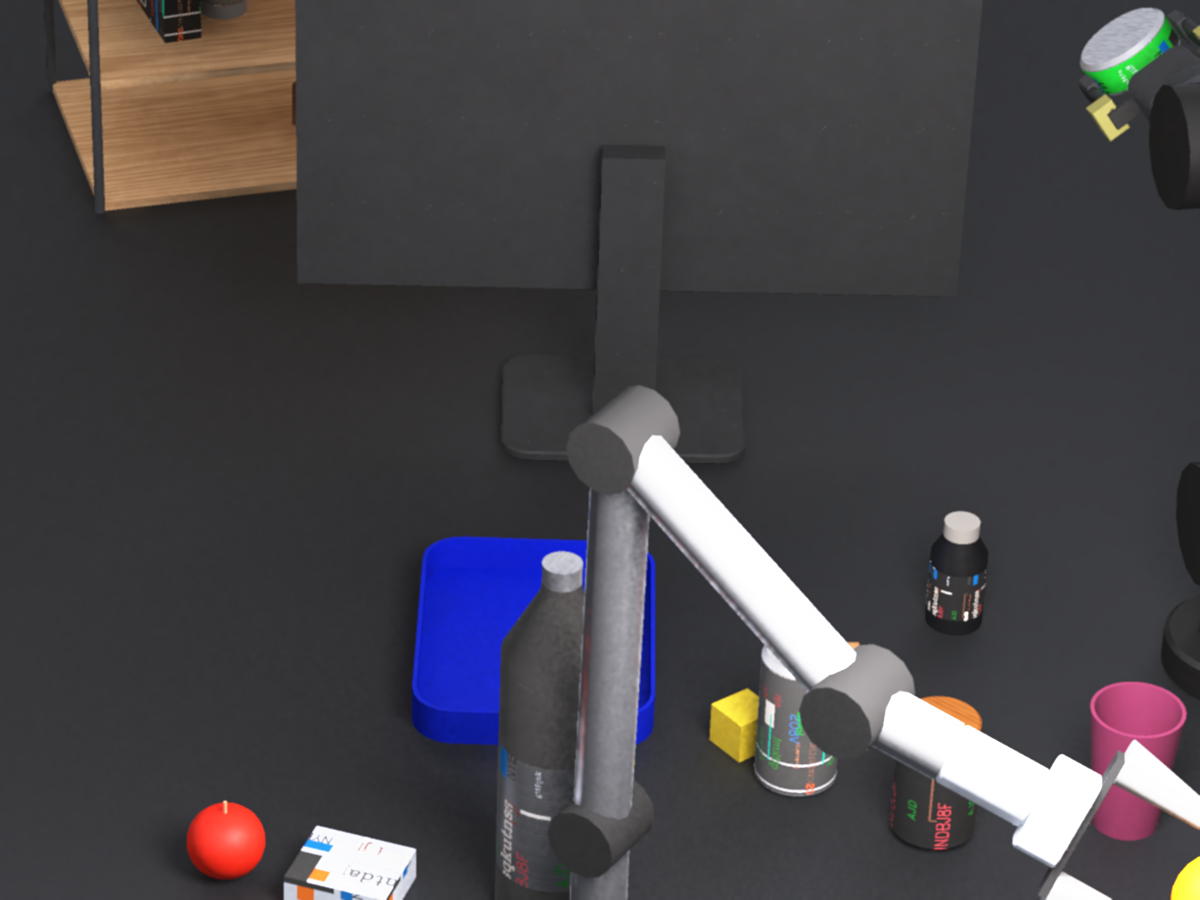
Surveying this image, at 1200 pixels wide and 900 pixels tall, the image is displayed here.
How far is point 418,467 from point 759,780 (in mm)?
542

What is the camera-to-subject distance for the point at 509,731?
10.401ft

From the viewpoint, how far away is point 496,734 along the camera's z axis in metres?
3.445

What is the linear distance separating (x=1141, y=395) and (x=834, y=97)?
0.455 meters

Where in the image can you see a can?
(1127, 48)

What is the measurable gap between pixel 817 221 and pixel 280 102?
0.792 metres

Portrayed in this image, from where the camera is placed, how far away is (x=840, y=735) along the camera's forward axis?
284.7cm

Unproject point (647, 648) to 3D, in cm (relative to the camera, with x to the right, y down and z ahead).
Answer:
(4.0, 16.6, 356.7)

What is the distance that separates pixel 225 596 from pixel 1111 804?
783 mm

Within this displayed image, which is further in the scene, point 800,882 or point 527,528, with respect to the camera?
point 527,528

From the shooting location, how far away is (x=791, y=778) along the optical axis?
3390mm

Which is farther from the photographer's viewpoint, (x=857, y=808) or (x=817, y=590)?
(x=817, y=590)

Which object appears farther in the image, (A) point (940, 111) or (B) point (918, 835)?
(A) point (940, 111)

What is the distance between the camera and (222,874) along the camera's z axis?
10.727ft

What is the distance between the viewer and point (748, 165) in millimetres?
3745

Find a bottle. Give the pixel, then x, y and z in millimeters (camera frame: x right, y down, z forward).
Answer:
(957, 577), at (300, 107, 3570)

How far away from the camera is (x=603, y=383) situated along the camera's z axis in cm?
383.2

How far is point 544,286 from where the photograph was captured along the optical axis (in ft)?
12.493

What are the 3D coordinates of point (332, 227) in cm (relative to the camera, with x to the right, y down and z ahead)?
(-23.7, -19.7, 377.3)
